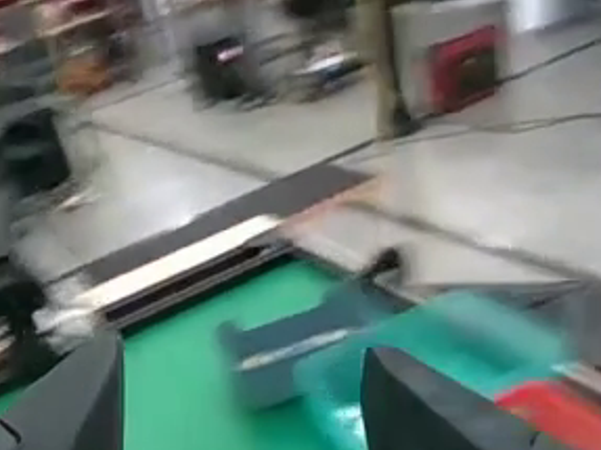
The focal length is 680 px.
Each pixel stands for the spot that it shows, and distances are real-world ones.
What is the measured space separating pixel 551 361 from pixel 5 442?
566 millimetres

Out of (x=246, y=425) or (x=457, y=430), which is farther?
(x=246, y=425)

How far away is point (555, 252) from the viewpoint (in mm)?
2355

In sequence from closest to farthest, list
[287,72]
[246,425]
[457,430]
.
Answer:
[457,430] → [246,425] → [287,72]

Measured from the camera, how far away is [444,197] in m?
2.86

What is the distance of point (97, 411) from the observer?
0.259ft

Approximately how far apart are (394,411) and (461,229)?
2545 millimetres

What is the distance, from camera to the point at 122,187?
3.37 meters

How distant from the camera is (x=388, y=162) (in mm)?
3342

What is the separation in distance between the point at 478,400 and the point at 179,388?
0.64 metres

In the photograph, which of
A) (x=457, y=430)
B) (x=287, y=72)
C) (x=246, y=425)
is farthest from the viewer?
(x=287, y=72)

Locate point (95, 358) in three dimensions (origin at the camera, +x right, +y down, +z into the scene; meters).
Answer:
(-0.029, 0.019, 0.092)

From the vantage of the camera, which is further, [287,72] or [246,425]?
[287,72]

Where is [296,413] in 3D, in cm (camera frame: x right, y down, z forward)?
(-0.6, 17.5, 63.5)

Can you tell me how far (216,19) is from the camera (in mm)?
4842

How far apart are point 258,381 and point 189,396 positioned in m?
0.07

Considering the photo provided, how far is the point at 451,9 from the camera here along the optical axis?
4.88 metres

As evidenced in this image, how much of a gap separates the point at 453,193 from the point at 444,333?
90.33 inches

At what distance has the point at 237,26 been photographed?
483.5 cm

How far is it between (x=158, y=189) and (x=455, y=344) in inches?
109.35

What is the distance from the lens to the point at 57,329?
835 millimetres

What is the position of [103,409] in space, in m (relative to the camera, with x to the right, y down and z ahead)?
(-0.025, 0.023, 0.083)
